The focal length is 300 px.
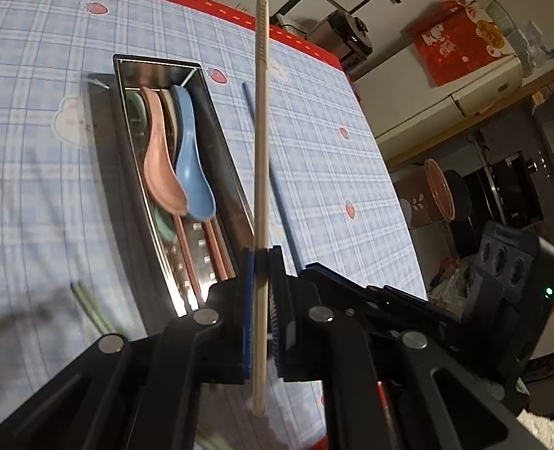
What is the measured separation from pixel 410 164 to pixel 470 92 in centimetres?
96.2

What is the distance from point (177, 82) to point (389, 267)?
0.425 metres

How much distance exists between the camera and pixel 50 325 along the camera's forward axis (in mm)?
159

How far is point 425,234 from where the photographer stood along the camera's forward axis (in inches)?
111.74

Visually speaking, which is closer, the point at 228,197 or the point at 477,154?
the point at 228,197

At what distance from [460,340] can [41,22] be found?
1.514 ft

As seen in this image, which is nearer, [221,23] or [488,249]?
[488,249]

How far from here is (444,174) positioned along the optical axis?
1199mm

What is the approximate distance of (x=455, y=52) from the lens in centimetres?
130.8

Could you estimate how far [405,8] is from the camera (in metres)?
1.344

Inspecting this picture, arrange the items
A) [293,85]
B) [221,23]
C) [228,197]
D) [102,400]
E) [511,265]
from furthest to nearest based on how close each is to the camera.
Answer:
1. [293,85]
2. [221,23]
3. [228,197]
4. [511,265]
5. [102,400]

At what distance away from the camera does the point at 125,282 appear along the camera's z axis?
0.209 meters

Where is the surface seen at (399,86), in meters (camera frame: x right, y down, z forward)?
(0.776, -0.829, 1.617)

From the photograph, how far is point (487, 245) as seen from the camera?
0.179m

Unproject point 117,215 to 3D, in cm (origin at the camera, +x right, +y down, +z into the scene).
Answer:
(-12.7, -0.4, 21.8)

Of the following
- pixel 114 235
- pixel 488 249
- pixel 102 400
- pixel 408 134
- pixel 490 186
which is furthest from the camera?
pixel 490 186

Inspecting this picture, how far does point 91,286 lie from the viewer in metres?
0.189

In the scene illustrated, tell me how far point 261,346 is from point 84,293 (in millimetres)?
142

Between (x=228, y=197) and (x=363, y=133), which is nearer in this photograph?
(x=228, y=197)

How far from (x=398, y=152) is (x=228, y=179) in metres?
2.048

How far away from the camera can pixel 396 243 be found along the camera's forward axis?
1.746 ft

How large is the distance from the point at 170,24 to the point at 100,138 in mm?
208

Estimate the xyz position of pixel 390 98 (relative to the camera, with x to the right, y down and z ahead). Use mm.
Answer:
(725, -771, 1680)
